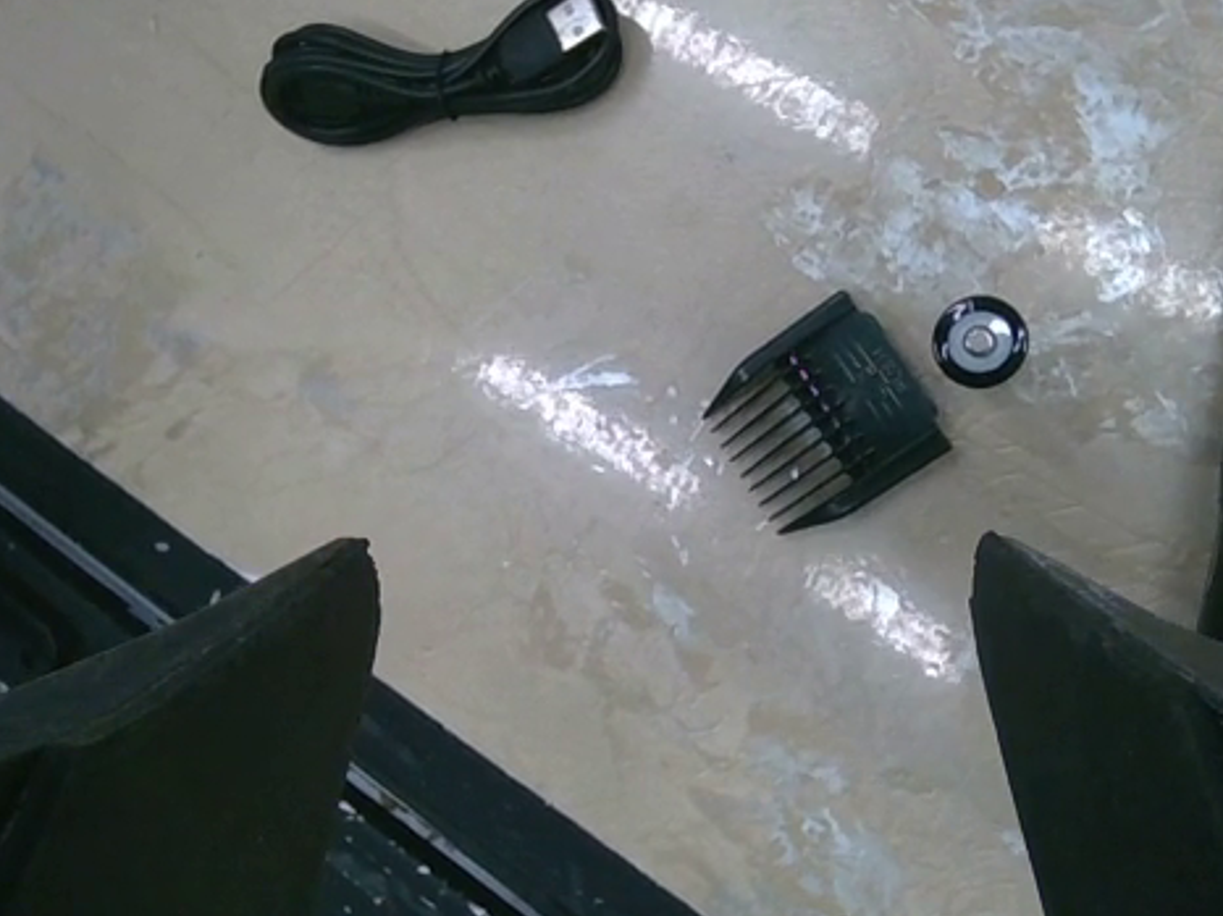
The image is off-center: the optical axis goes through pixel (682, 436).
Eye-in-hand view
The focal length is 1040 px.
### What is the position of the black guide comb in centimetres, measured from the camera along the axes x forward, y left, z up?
26.7, -3.8, 0.4

